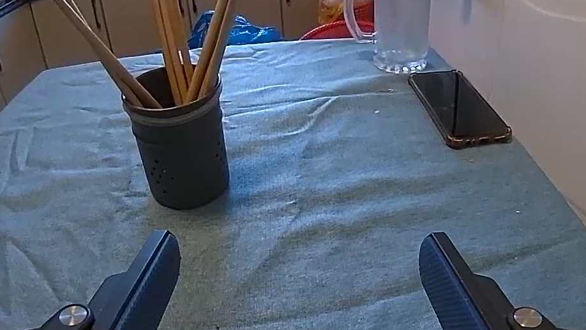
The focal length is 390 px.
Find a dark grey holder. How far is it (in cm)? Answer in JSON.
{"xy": [179, 141], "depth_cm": 28.4}
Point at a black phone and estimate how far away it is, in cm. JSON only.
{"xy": [463, 118], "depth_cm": 41.1}
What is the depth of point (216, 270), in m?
0.266
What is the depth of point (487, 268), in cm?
24.9
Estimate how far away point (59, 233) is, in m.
0.291
